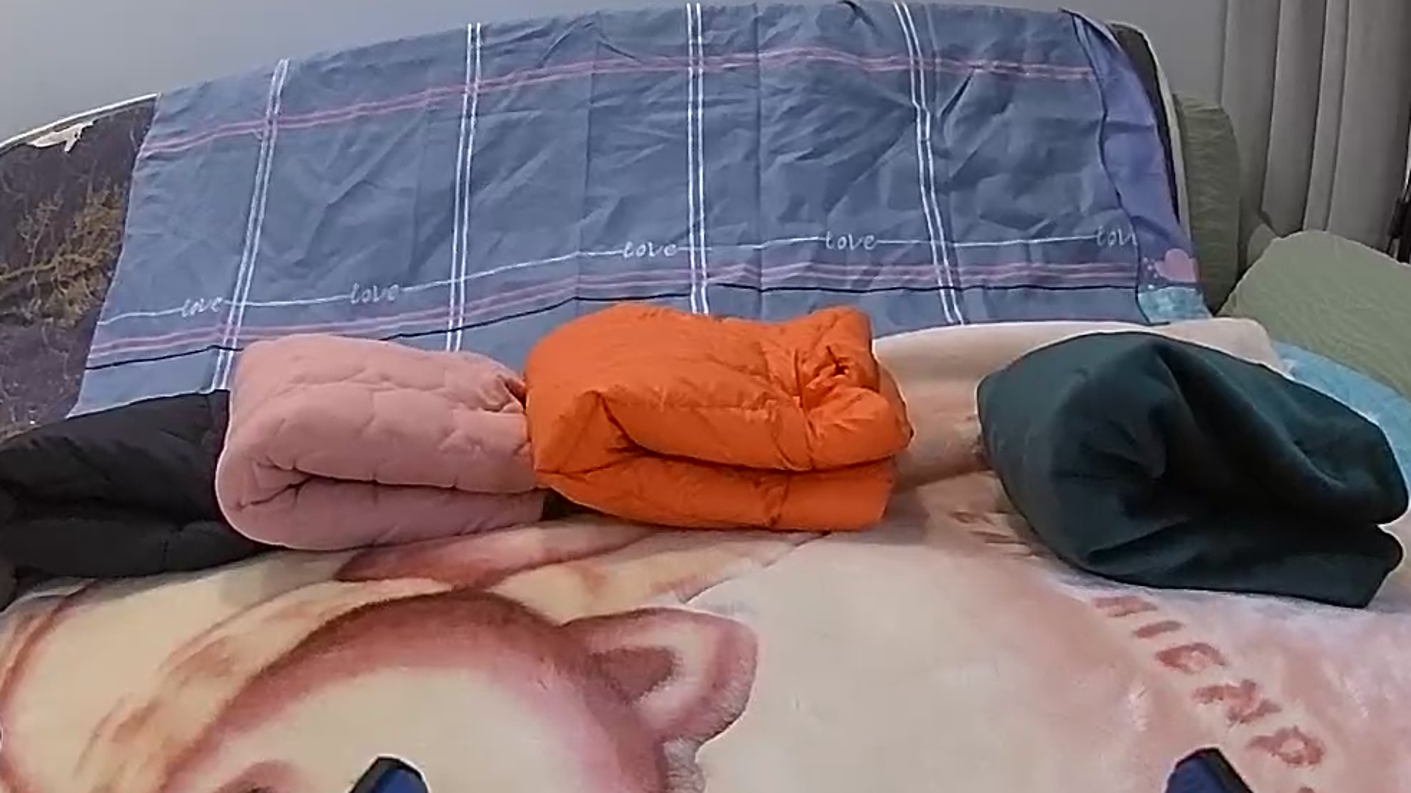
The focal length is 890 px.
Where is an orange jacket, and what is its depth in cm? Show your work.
Pixel: (676, 421)
Edges: (528, 413), (909, 421)
Size in the image = √((909 - 528)² + (421 - 413)²) = 381 px
Actual size ≈ 21.8 cm
Distance from the camera = focal length · actual size / size in the image = 890 · 21.8 / 381 = 50.9 cm
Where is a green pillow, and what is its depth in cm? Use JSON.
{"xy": [1362, 311], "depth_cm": 90.7}
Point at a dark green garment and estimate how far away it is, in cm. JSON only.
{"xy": [1155, 460], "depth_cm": 44.9}
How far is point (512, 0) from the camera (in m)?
1.14
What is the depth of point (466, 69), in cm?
105.1
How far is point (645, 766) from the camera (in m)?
0.34
